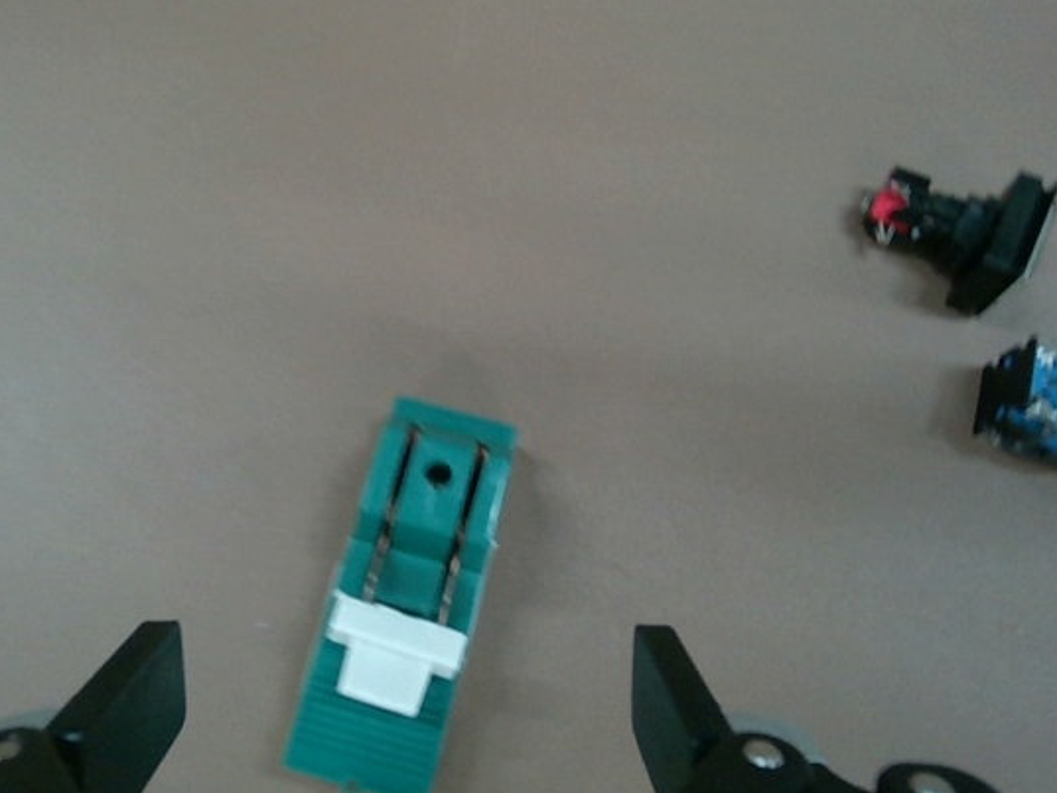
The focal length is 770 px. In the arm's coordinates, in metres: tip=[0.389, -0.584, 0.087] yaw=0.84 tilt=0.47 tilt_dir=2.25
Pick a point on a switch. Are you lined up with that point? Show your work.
Switch: pixel (409, 640)
Spot straight below the gripper: (405, 671)
Offset right in the picture ≈ 0.001 m
Offset up in the picture ≈ 0.009 m
Picture right, in the arm's axes = (cos(yaw), sin(yaw)) = (cos(0.84), sin(0.84)) = (0.667, 0.745)
Picture up, in the arm's axes = (-sin(yaw), cos(yaw)) = (-0.745, 0.667)
Move = offset right × picture right + offset up × picture up = 0.001 × (0.667, 0.745) + 0.009 × (-0.745, 0.667) = (-0.006, 0.007) m
Goal = tip + move = (0.389, -0.584) + (-0.006, 0.007) = (0.383, -0.577) m
Distance to move = √((-0.006)² + 0.007²) = 0.009 m
Lined up (within 0.02 m)? 0.009 < 0.02, so yes
